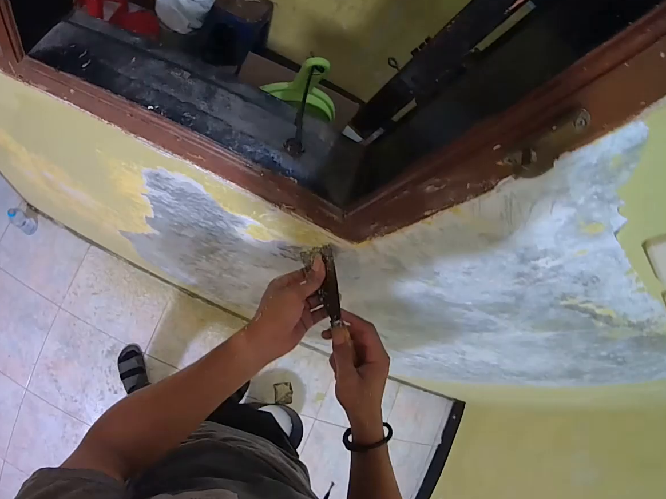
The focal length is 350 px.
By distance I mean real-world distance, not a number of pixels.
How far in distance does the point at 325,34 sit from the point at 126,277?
57.03 inches

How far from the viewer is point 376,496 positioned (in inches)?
15.14

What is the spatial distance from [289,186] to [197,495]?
1.061 ft

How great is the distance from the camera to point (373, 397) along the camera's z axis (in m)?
0.390

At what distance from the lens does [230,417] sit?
1.338 meters

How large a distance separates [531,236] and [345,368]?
0.836ft

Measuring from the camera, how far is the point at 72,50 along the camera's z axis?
0.244 m

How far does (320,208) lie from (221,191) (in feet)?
0.370

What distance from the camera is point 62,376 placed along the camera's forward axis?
0.990 metres

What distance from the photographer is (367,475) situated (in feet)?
1.293

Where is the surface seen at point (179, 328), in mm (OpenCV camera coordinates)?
(-590, 317, 1261)

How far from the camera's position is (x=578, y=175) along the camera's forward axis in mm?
182

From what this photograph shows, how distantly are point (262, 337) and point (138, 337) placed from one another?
1029 millimetres

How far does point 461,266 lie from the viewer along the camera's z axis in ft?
1.153

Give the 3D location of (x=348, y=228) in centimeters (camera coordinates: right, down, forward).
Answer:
(1.6, -2.1, 36.8)

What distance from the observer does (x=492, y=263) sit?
32.0 cm

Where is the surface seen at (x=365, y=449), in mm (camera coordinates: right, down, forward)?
(50, 255, 398)

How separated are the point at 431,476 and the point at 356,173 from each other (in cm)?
182.6
